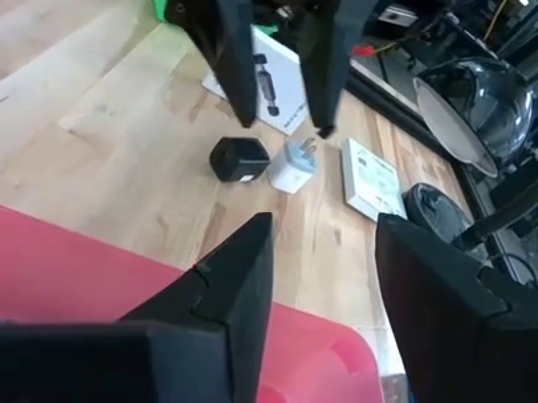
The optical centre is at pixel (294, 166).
Locate the white card relative to the gripper fingertips. Express the answer as x, y, z in m on the camera axes x right, y down, z forward.
0.082, 0.003, 0.402
